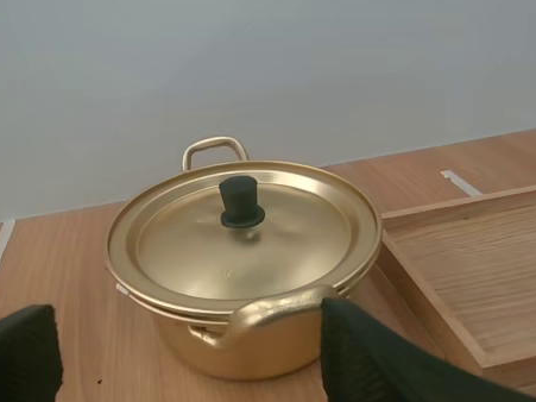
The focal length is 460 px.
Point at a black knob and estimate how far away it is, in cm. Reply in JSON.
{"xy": [240, 201], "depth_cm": 27.7}
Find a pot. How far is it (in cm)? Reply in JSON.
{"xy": [266, 347], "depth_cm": 24.9}
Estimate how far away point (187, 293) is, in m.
0.246
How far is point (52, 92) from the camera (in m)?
0.427
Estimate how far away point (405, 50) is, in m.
0.470
